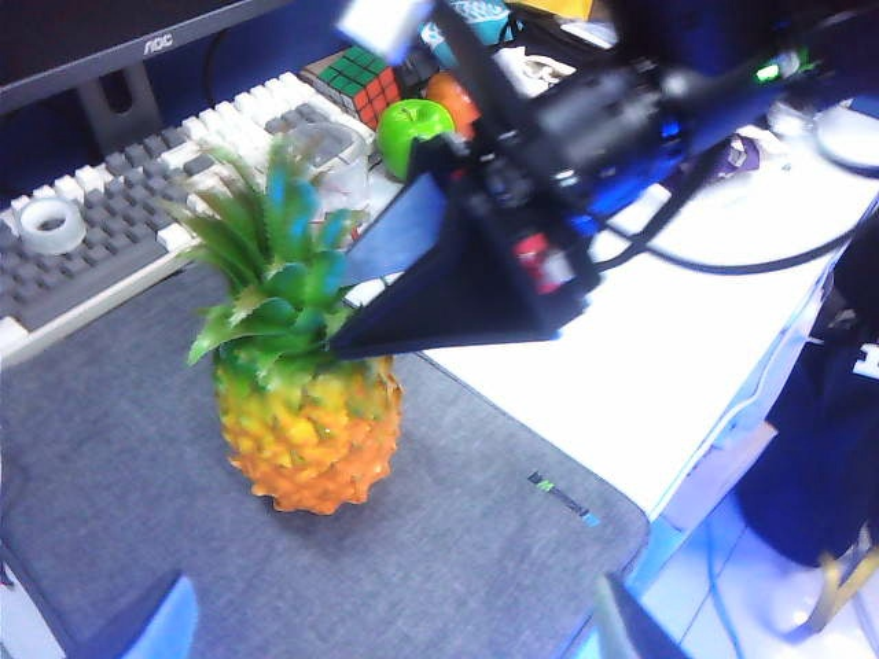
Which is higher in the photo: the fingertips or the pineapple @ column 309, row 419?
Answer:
the pineapple @ column 309, row 419
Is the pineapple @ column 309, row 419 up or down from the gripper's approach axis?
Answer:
down
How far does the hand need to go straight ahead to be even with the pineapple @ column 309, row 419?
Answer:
18.1 cm
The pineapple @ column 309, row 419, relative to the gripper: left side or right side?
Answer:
left
